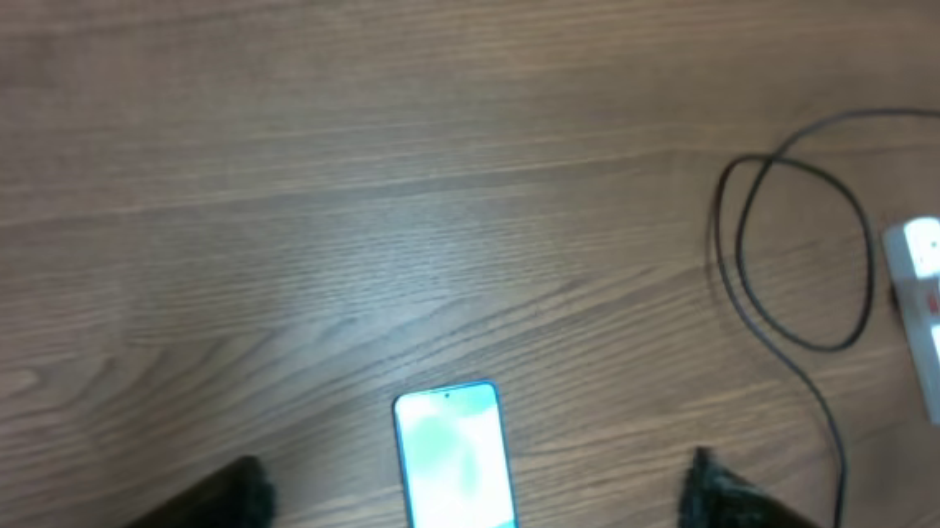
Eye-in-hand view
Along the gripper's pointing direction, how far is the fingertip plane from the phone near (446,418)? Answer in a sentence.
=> The forward offset of the phone near (446,418) from the gripper's fingertips along the gripper's pointing direction is 23.1 cm.
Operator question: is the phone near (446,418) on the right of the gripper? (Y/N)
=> N
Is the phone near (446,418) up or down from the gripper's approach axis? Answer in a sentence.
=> In the gripper's own frame, pointing straight at the phone near (446,418) requires the gripper to move down.
